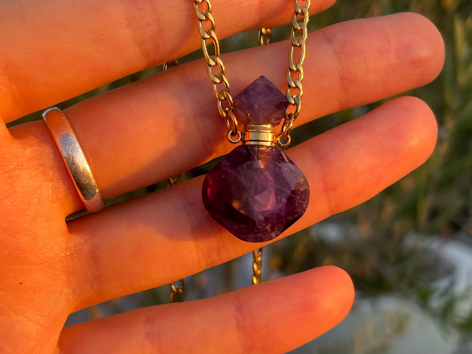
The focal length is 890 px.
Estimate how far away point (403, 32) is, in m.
0.173
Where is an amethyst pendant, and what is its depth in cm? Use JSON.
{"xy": [257, 174], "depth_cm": 16.5}
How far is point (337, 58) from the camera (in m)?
0.174
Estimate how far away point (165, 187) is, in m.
0.180
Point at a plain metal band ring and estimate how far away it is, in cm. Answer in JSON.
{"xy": [74, 159], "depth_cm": 16.7}
